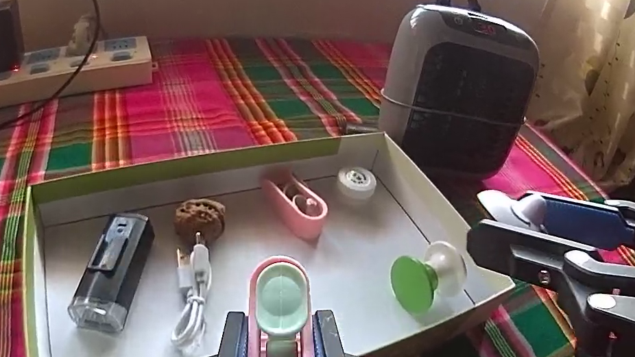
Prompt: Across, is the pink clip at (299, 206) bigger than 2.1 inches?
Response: no

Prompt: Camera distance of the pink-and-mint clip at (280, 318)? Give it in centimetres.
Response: 10.8 centimetres

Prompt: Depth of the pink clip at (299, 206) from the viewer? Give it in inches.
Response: 10.4 inches

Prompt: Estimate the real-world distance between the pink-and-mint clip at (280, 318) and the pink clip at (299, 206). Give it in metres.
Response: 0.161 metres

